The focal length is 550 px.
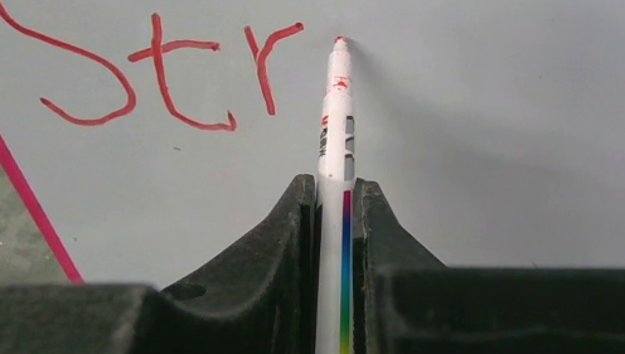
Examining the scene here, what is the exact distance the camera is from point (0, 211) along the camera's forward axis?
0.39 meters

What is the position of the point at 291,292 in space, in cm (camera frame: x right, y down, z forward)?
(-0.3, 2.0, 10.0)

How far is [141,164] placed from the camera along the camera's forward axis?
235mm

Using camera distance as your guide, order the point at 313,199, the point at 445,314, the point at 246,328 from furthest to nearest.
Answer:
the point at 313,199 > the point at 246,328 > the point at 445,314

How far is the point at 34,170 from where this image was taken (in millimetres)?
236

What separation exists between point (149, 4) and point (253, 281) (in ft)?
0.43

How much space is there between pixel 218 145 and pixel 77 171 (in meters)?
0.06

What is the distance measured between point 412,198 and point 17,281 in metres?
0.28

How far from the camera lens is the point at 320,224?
0.13 metres

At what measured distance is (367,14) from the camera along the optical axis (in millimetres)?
188

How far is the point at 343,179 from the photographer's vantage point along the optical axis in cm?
14.0

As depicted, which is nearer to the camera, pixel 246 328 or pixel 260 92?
pixel 246 328

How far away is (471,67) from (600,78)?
55 mm

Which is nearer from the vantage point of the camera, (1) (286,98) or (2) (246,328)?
(2) (246,328)

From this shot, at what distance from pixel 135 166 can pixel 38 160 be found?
0.04m

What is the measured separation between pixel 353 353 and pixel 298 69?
0.12 m

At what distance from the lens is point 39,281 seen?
379 mm

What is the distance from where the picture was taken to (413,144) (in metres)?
0.23

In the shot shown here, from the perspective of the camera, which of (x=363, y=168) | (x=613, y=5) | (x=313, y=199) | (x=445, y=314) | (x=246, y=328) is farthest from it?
(x=363, y=168)

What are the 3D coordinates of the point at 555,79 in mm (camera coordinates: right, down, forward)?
(97, -38, 207)

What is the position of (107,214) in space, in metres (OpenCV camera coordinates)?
(-0.090, 0.016, 0.255)

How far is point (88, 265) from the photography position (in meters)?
0.28

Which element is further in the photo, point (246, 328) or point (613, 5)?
point (613, 5)
